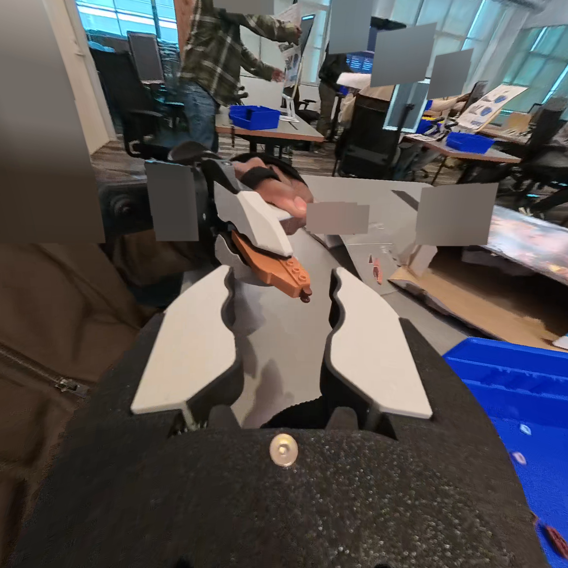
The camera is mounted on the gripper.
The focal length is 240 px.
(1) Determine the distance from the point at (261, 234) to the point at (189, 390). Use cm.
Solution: 10.2cm
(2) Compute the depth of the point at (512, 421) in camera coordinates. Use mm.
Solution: 249mm
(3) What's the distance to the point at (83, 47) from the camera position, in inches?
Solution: 108.7in
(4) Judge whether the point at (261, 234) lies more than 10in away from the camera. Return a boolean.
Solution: false
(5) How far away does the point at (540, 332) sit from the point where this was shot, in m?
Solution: 0.348m
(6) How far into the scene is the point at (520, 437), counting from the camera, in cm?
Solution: 23.8cm
